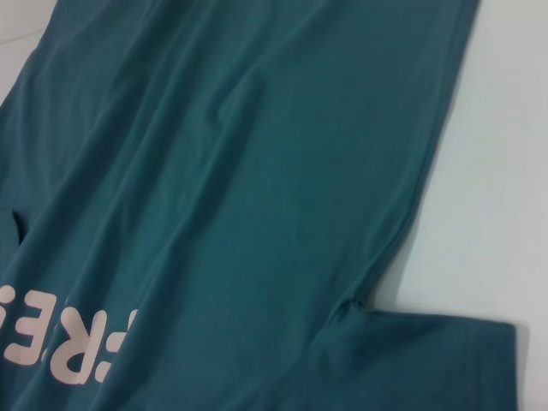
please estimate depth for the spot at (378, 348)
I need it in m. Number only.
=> 0.253
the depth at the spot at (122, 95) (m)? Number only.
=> 0.449
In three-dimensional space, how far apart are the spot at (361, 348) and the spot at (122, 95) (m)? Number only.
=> 0.309
